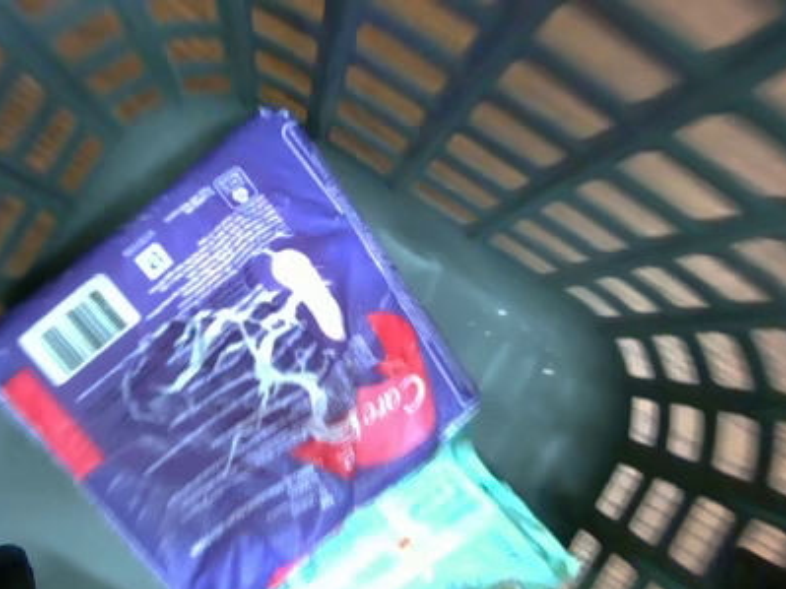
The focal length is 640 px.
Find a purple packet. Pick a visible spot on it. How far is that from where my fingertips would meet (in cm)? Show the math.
Where the fingertips would meet: at (353, 583), depth ≈ 9.5 cm
Purple packet: at (227, 371), depth ≈ 19.4 cm
Forward = object depth − fingertip depth = 19.4 − 9.5 = 9.9 cm
Right of the fingertips ≈ -3.9 cm
Down from the fingertips ≈ -2.9 cm
Distance = √(forward² + right² + down²) = √(9.9² + (-3.9)² + (-2.9)²) = 11.0 cm
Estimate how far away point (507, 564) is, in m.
0.24
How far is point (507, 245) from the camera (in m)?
0.24
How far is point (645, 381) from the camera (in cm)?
24.0
